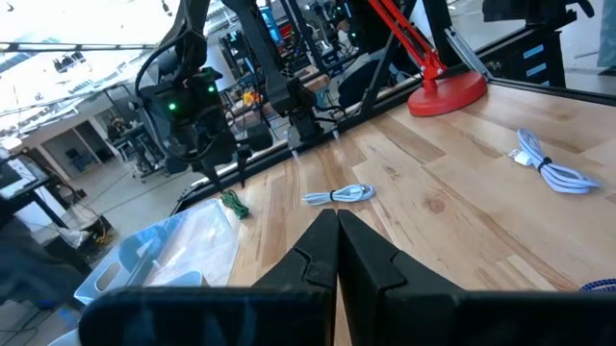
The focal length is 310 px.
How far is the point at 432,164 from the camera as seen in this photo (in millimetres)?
453

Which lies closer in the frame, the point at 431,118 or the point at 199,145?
the point at 199,145

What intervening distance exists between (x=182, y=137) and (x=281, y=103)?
10.79 inches

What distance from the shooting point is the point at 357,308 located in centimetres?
7.7

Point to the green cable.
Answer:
(234,204)

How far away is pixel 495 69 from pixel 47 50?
5.626m

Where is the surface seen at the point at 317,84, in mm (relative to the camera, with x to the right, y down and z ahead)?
(39, -526, 1776)

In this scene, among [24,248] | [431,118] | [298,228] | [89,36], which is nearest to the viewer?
[298,228]

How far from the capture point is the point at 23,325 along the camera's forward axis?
2.847 m

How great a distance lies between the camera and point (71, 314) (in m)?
2.644

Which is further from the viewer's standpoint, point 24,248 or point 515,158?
point 24,248

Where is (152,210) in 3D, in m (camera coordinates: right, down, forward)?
(-1.980, 0.436, 3.894)

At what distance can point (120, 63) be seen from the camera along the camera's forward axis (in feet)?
15.526

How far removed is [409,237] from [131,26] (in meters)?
5.541

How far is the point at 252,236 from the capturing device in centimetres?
51.2

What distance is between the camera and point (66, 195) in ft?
13.930

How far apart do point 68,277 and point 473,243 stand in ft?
12.401

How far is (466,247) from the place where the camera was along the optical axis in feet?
0.982
